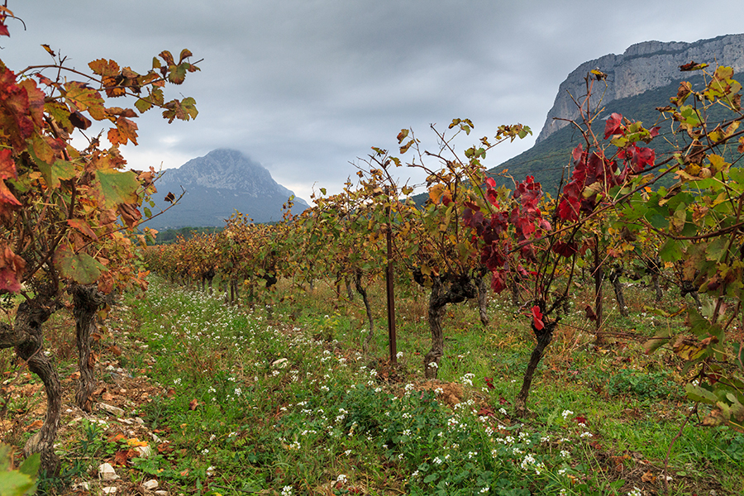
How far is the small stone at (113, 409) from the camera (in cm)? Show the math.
Edge pixels: (98, 405), (124, 413)
Actual size ≈ 31.3 cm
Size in pixels = √((124 − 98)² + (413 − 405)²) = 27 px
Focal length ≈ 360 px
Depth = focal length × actual size ÷ size in pixels = 360 × 31.3 ÷ 27 = 417.3 cm
